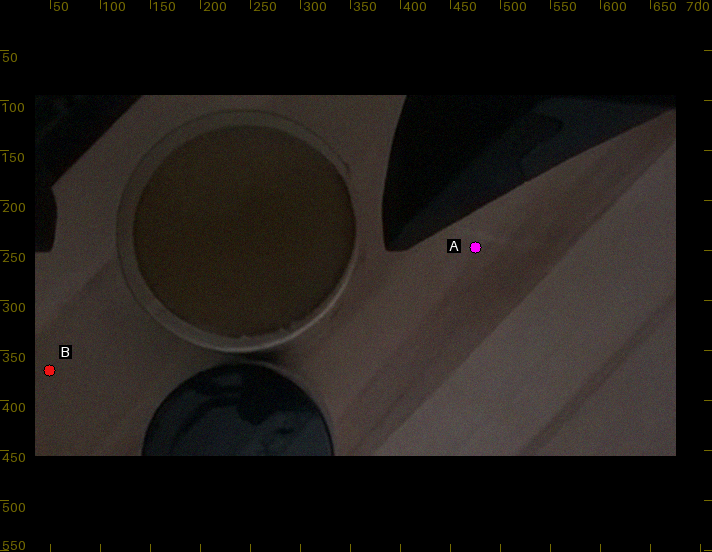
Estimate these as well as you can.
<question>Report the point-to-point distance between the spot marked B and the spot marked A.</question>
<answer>roughly 193 mm</answer>
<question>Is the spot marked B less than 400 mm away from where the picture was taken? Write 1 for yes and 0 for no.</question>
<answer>1</answer>
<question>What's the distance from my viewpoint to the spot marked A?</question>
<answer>roughly 247 mm</answer>
